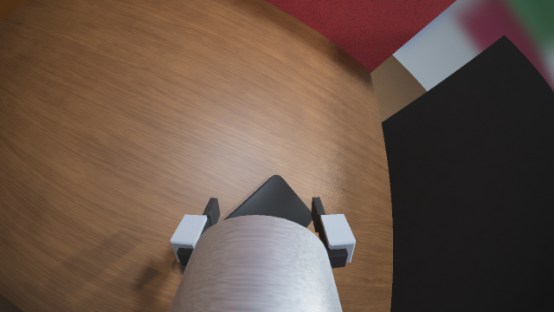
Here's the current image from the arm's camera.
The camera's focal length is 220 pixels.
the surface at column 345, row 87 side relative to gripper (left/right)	right
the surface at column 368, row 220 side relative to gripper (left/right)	right
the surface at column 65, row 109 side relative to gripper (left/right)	left
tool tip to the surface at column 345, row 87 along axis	0.356m
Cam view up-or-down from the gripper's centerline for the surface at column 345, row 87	up
